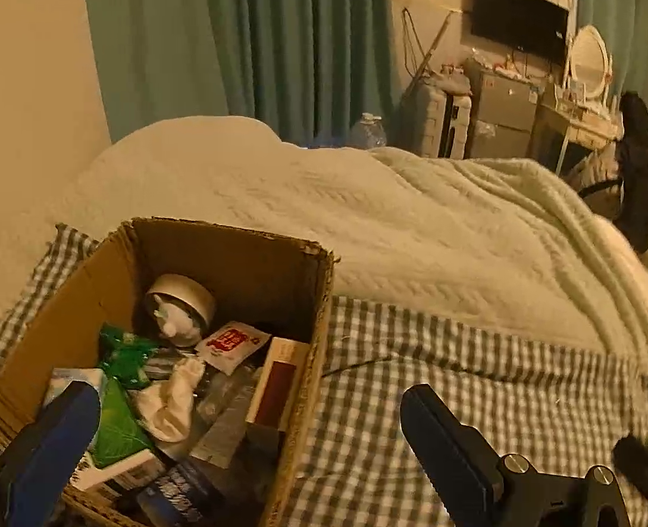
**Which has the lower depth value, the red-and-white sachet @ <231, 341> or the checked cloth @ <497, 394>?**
the red-and-white sachet

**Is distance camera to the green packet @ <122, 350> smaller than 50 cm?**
yes

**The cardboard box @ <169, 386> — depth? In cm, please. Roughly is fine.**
28 cm

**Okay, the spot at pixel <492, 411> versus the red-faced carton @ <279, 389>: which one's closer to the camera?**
the red-faced carton @ <279, 389>

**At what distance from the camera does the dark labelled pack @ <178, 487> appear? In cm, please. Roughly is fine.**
22 cm

